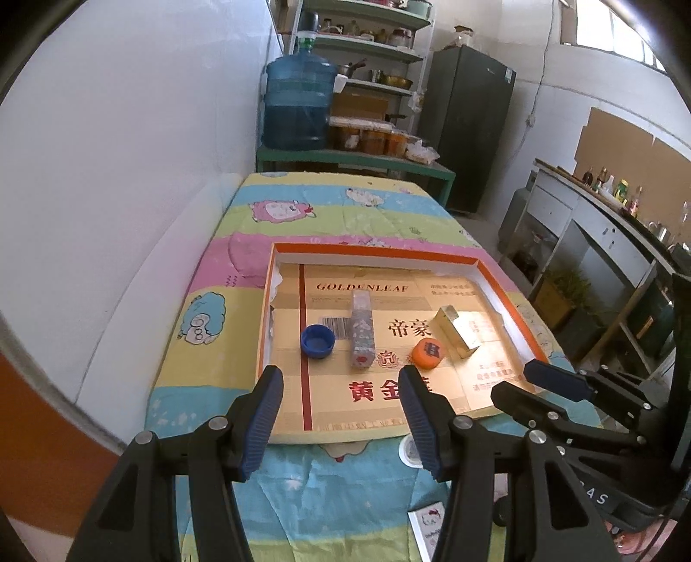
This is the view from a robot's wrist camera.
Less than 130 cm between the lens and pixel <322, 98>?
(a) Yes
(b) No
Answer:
(a)
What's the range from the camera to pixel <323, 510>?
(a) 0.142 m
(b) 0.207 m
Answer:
(a)
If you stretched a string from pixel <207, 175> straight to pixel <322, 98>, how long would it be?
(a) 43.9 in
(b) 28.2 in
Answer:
(b)
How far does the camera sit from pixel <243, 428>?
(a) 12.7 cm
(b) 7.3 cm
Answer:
(b)
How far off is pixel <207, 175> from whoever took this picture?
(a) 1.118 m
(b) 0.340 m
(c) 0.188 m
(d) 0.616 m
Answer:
(b)
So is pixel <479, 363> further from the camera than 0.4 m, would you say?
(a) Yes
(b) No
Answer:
(b)
